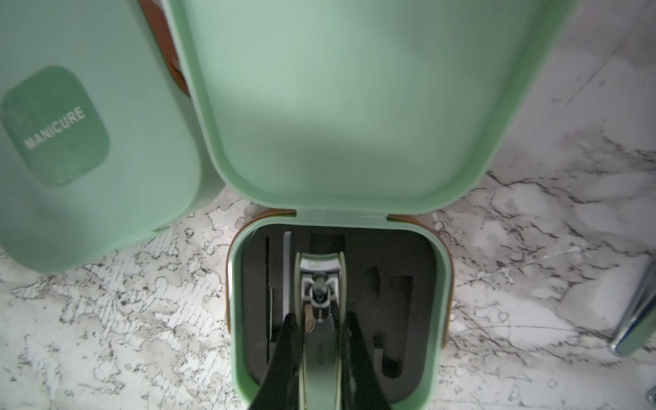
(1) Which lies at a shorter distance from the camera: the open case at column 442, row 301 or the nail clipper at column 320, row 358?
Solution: The nail clipper.
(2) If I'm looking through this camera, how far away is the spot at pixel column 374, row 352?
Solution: Approximately 123 millimeters.
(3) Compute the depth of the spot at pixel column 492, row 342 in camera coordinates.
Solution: Approximately 136 millimeters.
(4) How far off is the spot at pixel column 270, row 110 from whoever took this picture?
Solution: Approximately 70 millimeters.
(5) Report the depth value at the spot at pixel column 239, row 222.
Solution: Approximately 128 millimeters.
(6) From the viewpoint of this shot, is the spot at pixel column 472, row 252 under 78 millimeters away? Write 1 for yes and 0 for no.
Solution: 0
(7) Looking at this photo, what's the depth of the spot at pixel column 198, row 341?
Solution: Approximately 142 millimeters.
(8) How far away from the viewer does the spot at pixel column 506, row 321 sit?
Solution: Approximately 133 millimeters.
